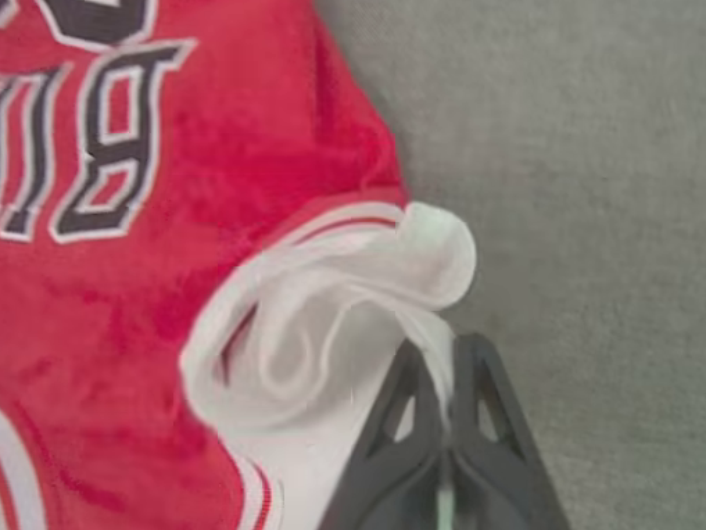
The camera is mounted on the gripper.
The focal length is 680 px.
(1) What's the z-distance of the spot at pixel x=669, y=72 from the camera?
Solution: 17.3 centimeters
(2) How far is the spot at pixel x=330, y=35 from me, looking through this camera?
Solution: 20.3 centimeters
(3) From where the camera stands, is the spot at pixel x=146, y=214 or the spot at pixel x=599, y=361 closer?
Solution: the spot at pixel x=599, y=361
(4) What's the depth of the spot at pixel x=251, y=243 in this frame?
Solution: 19.2 centimeters
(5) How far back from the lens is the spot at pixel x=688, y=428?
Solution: 15.9 centimeters
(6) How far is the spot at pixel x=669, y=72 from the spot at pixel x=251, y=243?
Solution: 12.1 centimeters
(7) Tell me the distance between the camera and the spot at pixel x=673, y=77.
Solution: 17.3 centimeters
